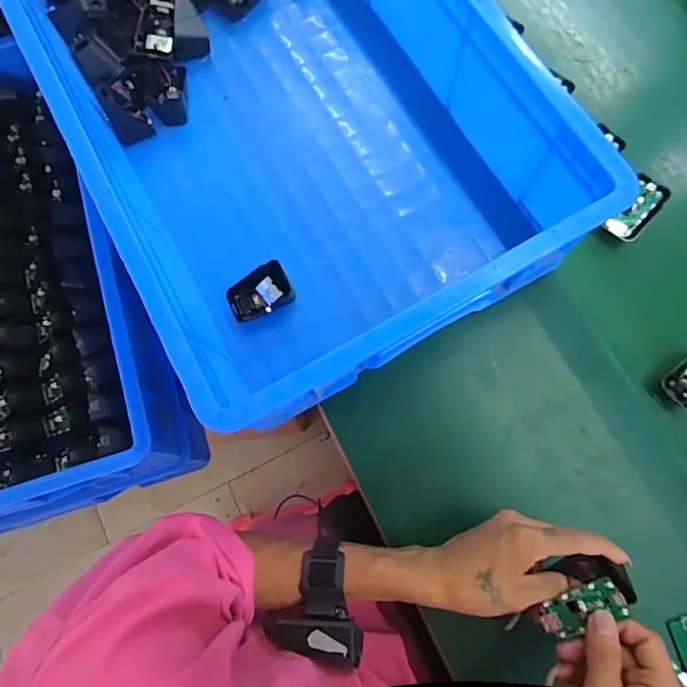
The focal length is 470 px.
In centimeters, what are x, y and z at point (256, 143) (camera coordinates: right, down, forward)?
(-10.4, -24.0, 56.9)

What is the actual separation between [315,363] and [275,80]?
1.334 ft

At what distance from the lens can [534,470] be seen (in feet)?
1.564

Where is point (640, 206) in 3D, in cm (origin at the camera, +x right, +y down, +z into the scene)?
(32.9, -15.2, 52.5)

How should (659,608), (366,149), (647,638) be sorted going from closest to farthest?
1. (647,638)
2. (659,608)
3. (366,149)

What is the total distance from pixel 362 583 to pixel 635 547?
0.911 ft

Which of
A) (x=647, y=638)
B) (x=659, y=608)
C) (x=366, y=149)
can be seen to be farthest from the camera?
(x=366, y=149)

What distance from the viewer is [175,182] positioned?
1.804 ft

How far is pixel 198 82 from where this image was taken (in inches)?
23.26

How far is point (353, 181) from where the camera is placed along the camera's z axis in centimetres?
54.3

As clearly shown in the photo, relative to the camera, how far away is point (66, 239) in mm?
631

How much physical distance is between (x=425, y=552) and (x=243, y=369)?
0.246 meters

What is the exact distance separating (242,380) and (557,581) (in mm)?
330

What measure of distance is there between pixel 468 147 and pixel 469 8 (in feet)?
0.464

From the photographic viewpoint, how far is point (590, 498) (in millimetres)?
468

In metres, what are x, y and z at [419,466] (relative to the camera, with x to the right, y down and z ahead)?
(0.079, 0.127, 0.489)

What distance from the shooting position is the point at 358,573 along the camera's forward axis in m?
0.390

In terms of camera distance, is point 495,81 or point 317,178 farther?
point 317,178

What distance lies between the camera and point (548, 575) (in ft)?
1.255

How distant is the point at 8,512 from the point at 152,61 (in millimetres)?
569

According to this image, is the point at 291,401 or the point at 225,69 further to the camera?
the point at 225,69

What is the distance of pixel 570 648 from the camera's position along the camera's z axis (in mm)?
370

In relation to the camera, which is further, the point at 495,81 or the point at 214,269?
the point at 214,269
